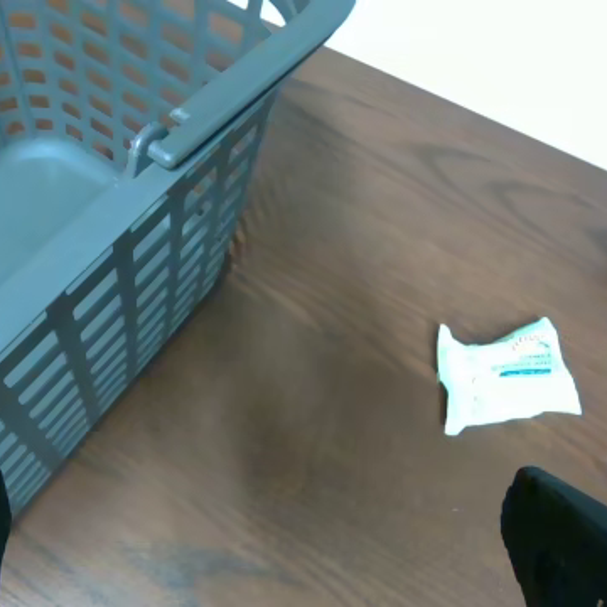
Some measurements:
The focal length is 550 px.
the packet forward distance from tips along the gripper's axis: 29.0 cm
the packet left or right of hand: Right
